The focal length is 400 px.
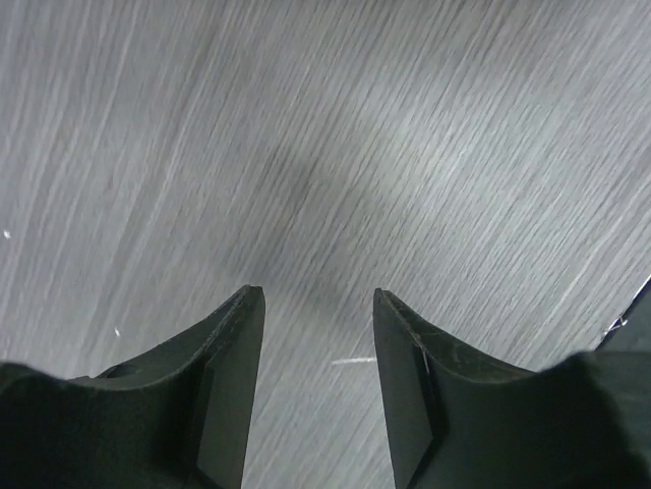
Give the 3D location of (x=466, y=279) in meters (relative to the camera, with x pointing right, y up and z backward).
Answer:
(0.067, -0.016, -0.190)

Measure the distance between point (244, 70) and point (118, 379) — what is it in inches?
5.82

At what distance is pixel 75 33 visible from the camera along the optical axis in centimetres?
17.5

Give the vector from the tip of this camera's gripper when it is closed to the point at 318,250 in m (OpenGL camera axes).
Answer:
(0.000, 0.017, -0.042)

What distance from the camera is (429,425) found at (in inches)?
2.89

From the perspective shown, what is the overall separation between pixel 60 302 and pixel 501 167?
0.229 metres

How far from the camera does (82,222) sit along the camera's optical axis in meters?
0.196

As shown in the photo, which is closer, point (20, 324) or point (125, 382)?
point (125, 382)

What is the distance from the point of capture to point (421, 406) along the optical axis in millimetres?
79

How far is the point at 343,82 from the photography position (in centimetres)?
17.3

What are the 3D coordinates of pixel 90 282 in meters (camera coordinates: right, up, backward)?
(-0.121, -0.018, -0.203)

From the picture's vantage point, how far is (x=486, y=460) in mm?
56

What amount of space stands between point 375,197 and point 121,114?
123 millimetres

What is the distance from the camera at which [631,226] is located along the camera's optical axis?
18.0 cm

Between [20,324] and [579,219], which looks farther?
[20,324]

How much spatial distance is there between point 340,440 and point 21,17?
0.833 feet

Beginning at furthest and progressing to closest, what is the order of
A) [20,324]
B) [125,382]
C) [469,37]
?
[20,324]
[469,37]
[125,382]

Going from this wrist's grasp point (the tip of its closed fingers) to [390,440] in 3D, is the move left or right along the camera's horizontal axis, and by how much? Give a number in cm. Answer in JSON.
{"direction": "right", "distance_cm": 2.2}

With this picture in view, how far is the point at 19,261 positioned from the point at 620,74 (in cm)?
29.4

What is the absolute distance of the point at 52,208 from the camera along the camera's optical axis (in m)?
0.195

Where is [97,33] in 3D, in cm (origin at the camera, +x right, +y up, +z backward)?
(-10.2, 9.4, -17.5)

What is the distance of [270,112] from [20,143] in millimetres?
122

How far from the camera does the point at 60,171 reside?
0.191 m

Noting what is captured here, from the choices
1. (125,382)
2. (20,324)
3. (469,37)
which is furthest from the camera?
(20,324)

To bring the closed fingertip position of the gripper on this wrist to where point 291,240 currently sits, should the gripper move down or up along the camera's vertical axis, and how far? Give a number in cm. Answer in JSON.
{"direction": "up", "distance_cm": 2.1}

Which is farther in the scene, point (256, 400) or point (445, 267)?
point (256, 400)

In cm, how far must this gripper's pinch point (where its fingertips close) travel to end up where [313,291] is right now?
4.8
